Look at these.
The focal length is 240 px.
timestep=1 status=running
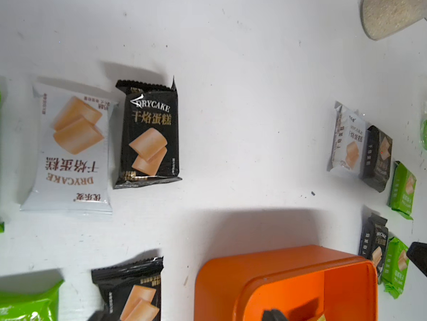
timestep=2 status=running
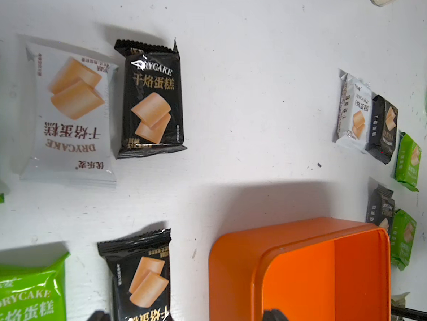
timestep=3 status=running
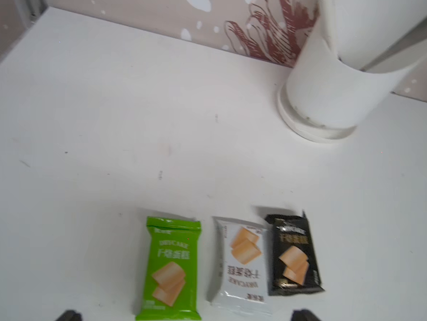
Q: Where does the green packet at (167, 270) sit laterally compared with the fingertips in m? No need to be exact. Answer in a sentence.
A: The horizontal offset in the image from the tool tip to the green packet at (167, 270) is 0.02 m left.
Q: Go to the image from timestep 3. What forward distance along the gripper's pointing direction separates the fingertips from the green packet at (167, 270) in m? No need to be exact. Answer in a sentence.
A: The green packet at (167, 270) lies ahead of the gripper tips, along the gripper axis, by 0.09 m.
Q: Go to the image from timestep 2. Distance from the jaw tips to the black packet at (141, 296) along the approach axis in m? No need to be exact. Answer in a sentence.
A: Counting only the direction the gripper points, the black packet at (141, 296) is ahead of the jaw tips by 0.05 m.
